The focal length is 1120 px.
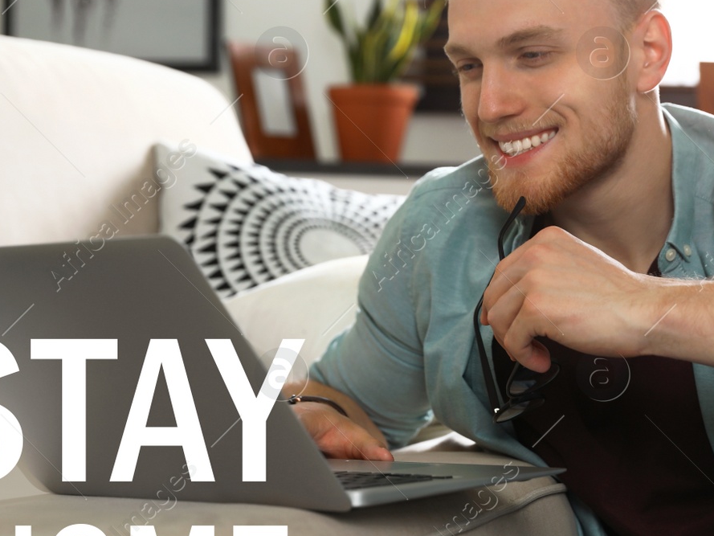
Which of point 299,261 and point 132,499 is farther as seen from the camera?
point 299,261

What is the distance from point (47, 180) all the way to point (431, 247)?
1.97ft

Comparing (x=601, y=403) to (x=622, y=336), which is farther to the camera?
(x=601, y=403)

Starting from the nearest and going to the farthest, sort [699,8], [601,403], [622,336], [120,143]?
1. [622,336]
2. [601,403]
3. [120,143]
4. [699,8]

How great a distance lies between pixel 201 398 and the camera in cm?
76

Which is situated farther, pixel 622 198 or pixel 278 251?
pixel 278 251

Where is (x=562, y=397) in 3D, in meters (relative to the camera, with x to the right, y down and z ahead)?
(0.21, 0.13, 1.14)

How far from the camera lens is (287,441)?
752mm

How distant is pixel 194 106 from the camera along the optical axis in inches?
76.0

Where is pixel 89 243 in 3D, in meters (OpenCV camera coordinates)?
(-0.15, -0.01, 0.65)

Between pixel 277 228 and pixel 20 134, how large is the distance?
1.34ft

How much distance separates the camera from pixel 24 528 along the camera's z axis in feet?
2.51

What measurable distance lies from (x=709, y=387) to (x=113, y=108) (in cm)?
102

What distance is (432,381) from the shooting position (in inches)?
45.9

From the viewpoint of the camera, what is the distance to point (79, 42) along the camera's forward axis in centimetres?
292

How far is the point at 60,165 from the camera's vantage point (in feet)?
5.09

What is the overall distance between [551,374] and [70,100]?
0.89 meters

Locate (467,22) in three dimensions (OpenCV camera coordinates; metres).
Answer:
(0.12, -0.26, 1.18)

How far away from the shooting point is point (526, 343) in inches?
37.0

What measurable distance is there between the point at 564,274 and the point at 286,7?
6.69 ft

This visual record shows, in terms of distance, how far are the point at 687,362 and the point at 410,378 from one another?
313 millimetres

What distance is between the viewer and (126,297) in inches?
28.6

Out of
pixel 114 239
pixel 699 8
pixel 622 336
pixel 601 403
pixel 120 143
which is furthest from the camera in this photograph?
pixel 699 8
